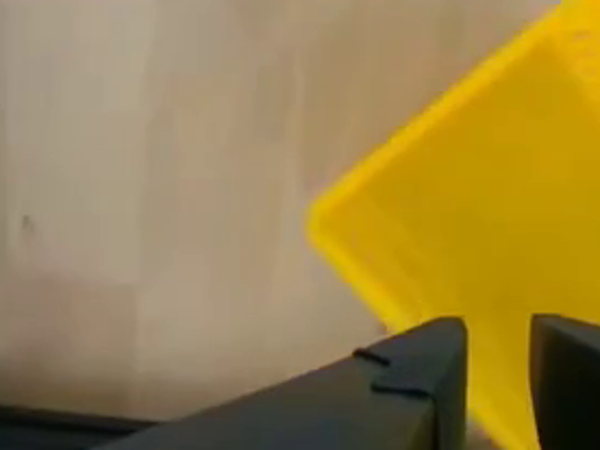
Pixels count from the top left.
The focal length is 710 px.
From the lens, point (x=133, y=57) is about 26.5 centimeters away.
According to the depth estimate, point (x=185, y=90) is 27.1 centimeters from the camera.
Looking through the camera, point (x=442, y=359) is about 7.8 centimeters away.
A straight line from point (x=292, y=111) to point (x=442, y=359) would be 20.9 centimeters long.
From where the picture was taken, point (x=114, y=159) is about 27.7 centimeters away.
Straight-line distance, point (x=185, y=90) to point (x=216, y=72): 1.3 centimeters.
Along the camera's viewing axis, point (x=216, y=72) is 26.9 centimeters out.
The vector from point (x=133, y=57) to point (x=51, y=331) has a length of 11.3 centimeters.
